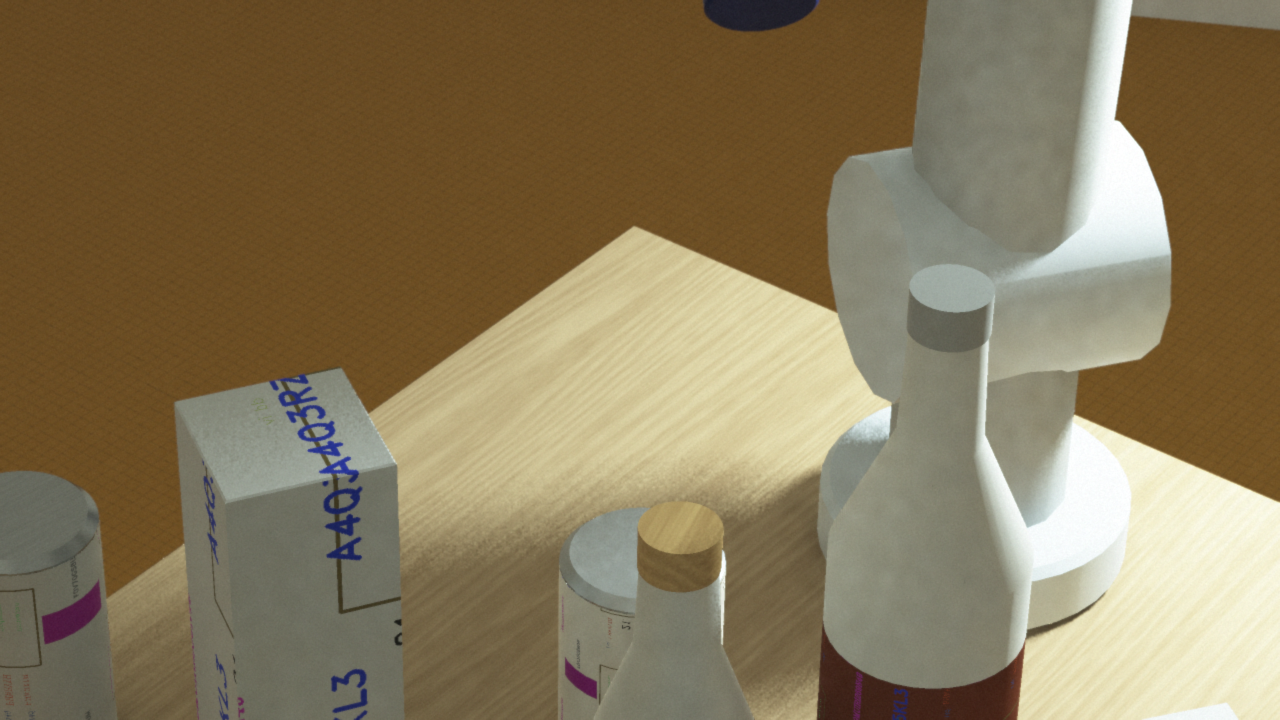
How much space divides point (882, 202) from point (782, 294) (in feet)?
0.978

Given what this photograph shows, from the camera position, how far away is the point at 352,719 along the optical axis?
1.368 m

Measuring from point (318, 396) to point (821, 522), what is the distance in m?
0.317

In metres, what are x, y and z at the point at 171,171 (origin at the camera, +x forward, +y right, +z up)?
(3.196, -0.427, 0.172)

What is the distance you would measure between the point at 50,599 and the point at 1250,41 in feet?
7.332

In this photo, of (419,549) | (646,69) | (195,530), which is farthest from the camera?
(646,69)

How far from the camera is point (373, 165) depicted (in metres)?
3.210

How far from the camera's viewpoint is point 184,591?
1555 mm

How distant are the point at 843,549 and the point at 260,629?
0.225m

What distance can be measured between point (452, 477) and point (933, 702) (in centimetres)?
40.0

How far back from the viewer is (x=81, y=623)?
140.6cm

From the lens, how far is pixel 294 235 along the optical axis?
3.113m

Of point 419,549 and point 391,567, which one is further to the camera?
point 419,549

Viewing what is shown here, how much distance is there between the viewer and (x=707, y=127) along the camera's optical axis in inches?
128.92

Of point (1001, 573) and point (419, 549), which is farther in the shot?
point (419, 549)

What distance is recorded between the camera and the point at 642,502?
1613 millimetres

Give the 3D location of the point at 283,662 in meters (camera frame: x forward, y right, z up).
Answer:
(1.338, -0.136, -0.116)

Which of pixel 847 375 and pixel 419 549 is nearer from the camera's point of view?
pixel 419 549

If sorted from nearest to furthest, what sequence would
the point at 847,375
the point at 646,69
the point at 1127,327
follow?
the point at 1127,327 → the point at 847,375 → the point at 646,69

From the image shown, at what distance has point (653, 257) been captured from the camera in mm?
1779

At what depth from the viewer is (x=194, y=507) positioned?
134.1cm

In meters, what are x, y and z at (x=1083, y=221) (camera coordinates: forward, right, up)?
(1.458, 0.185, 0.058)

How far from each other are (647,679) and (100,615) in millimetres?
281
